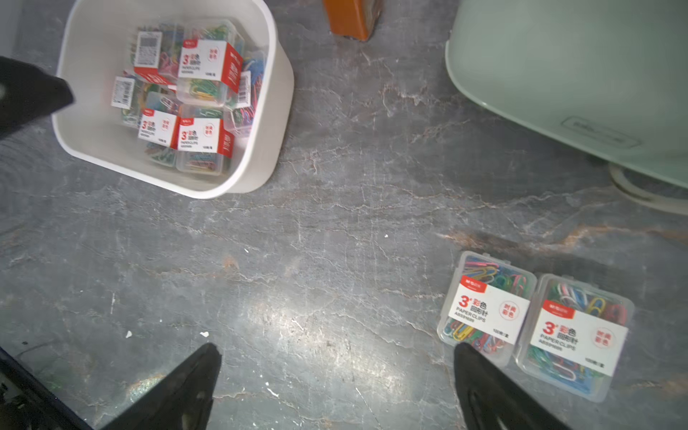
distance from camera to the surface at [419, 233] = 21.6 cm
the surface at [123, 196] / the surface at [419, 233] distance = 36.5 cm
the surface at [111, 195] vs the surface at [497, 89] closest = The surface at [497, 89]
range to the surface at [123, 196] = 31.0 cm
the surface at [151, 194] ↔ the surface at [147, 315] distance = 14.0 cm
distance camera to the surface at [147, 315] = 29.6 cm
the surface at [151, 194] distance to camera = 29.8 cm
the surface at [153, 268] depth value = 29.5 cm
